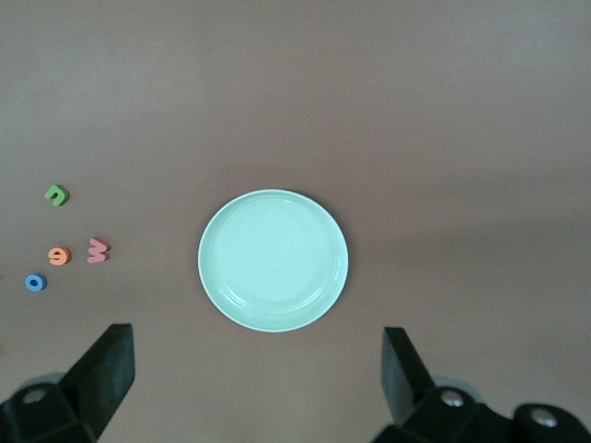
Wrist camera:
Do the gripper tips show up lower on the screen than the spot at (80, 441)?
no
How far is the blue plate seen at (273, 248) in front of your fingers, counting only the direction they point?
40.3 cm
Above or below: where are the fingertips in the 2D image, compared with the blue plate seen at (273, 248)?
below
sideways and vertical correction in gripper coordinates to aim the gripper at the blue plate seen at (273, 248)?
left: 0.7 cm; down: 7.7 cm
